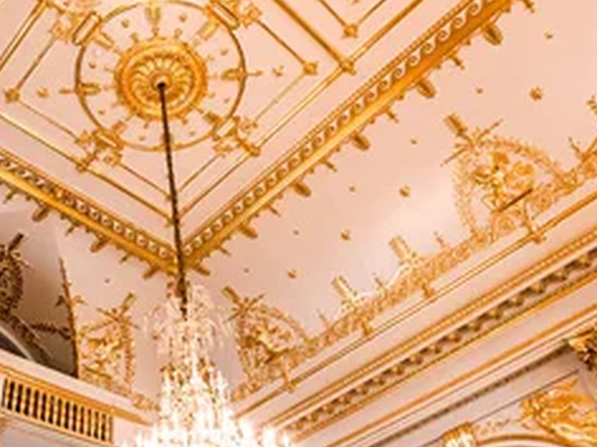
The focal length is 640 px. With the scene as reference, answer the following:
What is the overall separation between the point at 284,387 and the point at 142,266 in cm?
237

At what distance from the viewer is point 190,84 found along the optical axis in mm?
6481

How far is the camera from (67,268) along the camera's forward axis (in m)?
7.43

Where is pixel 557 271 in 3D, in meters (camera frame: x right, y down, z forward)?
(2.35, 0.50, 6.41)

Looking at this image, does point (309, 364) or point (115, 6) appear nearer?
point (115, 6)

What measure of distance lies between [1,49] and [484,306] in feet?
17.2

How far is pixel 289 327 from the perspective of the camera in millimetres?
8167

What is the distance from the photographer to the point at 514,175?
7005 millimetres

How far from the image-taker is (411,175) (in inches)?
285

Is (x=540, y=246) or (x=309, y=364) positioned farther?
(x=309, y=364)

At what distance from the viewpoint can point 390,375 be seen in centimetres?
711

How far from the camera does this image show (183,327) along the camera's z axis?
4.97 m

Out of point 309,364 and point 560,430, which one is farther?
point 309,364

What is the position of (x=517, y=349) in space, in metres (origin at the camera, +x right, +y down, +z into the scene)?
(2.09, 1.29, 6.59)

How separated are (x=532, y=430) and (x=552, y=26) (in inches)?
147

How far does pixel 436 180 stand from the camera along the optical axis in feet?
23.7

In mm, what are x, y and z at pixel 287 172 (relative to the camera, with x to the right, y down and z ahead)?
(-187, -526, 7274)

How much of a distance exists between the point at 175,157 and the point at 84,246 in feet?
5.27

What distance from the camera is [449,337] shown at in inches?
268

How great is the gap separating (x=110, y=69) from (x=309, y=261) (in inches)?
128

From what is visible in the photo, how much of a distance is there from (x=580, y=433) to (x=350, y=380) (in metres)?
2.28
